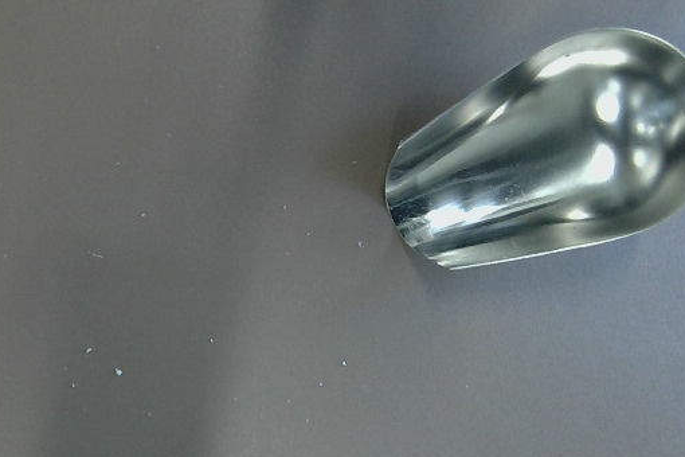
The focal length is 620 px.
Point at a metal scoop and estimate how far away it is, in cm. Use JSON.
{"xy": [545, 156], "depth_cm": 30.4}
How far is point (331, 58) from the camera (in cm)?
32.8
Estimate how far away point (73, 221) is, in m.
0.327
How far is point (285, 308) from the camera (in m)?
0.326
